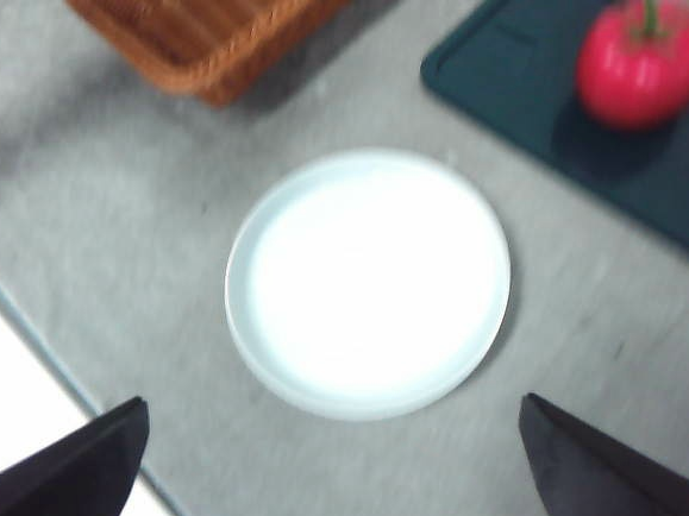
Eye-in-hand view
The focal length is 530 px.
Someone facing the camera is told to glance toward the tomato at (640, 65). With 12 o'clock straight ahead, should they glance nearer 9 o'clock or 3 o'clock?
Answer:
9 o'clock
Suppose the black tray at (503, 65) gets nudged to the right in the picture; would it end up more centred?
Answer:
no
Pushed sideways the short way to the frame's border, which border does the tomato at (640, 65) hit, right or left?
Answer:
right
